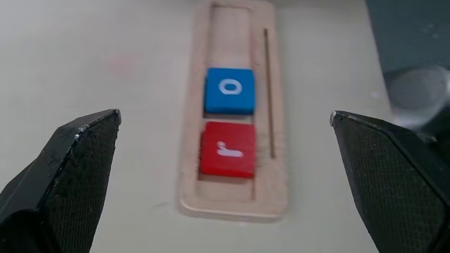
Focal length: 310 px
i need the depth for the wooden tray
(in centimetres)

22.5 cm.

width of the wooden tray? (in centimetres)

6.0 cm.

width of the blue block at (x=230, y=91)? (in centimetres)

3.0 cm.

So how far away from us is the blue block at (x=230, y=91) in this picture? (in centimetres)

19.4 cm.

